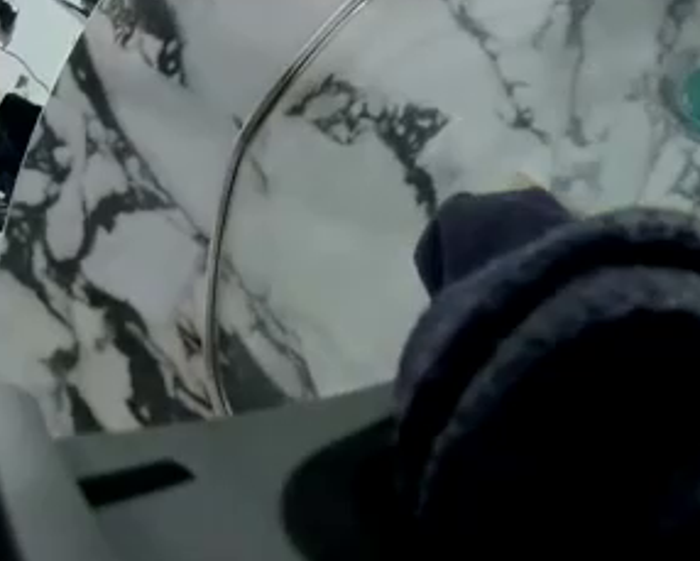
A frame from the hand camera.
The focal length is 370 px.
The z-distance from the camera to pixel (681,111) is 4.4 inches.
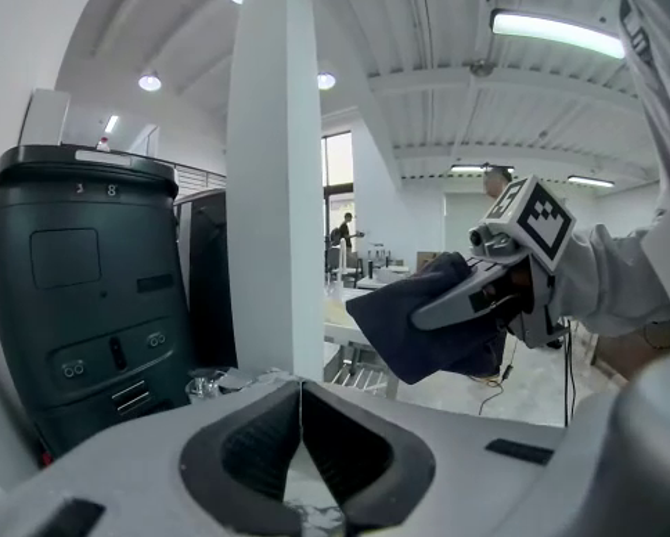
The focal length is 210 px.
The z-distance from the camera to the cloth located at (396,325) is 8.4 inches.
